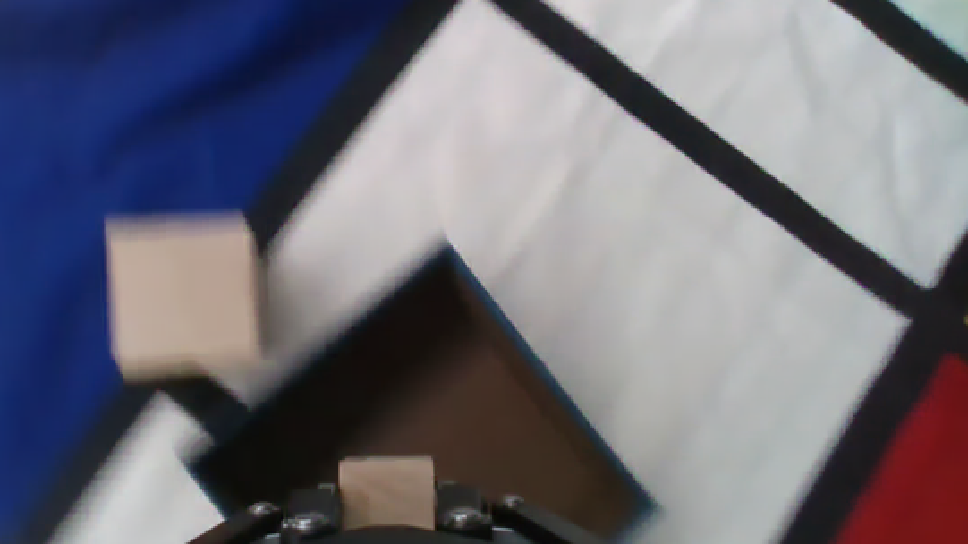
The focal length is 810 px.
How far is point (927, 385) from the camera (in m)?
0.439
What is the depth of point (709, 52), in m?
0.448
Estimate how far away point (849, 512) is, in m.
0.428
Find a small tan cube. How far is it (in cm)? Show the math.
Location: (183, 256)
Opposite edges: (109, 299), (257, 293)
Size in pixels = √((257 − 109)² + (299 − 293)²) = 148 px
Real size ≈ 6.3 cm
Depth = focal length × real size ÷ size in pixels = 810 × 6.3 ÷ 148 = 34.5 cm
